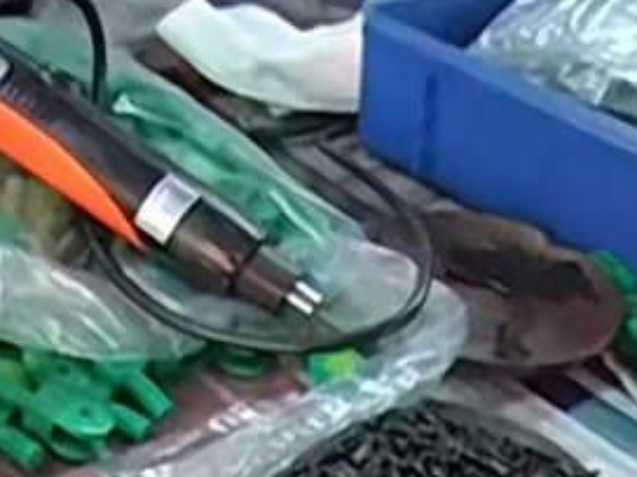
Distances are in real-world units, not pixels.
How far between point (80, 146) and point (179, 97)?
0.067 meters

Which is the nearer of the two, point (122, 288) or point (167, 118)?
point (122, 288)

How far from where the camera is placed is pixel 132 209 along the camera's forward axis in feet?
1.667

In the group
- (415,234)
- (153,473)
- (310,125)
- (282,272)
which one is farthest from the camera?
(310,125)

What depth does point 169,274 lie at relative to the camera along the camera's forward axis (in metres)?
0.504

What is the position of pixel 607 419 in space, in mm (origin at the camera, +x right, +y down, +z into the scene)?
(108, 68, 505)

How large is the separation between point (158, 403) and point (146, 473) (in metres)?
0.033

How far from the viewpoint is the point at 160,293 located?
1.641 ft

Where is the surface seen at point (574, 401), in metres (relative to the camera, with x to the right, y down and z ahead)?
(0.098, 0.062, 0.514)

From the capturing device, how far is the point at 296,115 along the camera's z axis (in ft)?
2.374

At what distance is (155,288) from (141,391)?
47 mm

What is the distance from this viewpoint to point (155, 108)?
22.43 inches

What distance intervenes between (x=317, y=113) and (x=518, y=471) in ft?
1.057

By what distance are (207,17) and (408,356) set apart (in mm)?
332

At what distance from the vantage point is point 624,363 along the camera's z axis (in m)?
0.537

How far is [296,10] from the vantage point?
32.61 inches

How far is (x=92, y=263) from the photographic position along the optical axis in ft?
1.671

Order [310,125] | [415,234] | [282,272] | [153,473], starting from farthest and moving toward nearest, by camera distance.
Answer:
[310,125], [415,234], [282,272], [153,473]

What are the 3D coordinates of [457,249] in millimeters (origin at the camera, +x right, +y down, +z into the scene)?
(60, 5, 578)

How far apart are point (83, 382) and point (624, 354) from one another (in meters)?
0.217

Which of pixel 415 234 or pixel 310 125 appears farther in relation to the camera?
pixel 310 125

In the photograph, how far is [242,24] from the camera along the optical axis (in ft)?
2.537

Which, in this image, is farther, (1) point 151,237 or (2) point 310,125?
(2) point 310,125
